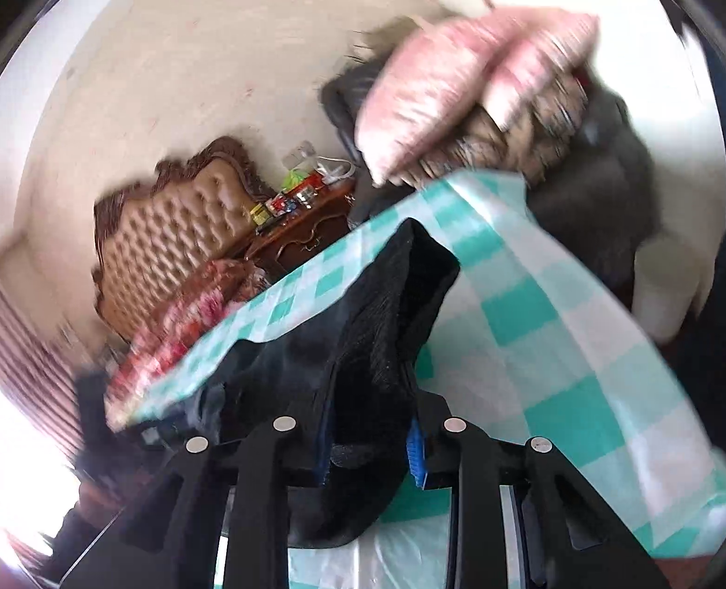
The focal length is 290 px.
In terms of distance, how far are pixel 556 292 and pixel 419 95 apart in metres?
0.544

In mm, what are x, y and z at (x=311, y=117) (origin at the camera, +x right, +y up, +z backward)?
(-265, 897, -1243)

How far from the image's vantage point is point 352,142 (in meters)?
1.090

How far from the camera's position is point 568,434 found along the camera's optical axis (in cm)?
12.5

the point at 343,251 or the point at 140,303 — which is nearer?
the point at 343,251

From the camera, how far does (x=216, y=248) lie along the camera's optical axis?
156.5 cm

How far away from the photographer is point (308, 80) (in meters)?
1.117

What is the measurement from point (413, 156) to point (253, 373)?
1.811 ft

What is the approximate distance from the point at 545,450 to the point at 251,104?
163.7cm

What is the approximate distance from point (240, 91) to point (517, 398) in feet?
5.402

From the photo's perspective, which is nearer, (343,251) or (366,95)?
(343,251)

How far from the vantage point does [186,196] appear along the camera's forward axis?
1.351 metres

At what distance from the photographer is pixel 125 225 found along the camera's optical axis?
1398 millimetres

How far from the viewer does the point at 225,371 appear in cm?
40.8

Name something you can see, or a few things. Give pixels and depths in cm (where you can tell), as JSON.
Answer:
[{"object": "bunched pants", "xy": [383, 345]}, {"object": "checked bench", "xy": [551, 326], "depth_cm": 18.4}]

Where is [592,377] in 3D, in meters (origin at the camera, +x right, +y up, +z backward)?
(0.149, -0.053, -0.137)

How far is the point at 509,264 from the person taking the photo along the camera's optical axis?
25.6 cm

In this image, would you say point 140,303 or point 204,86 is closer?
point 204,86
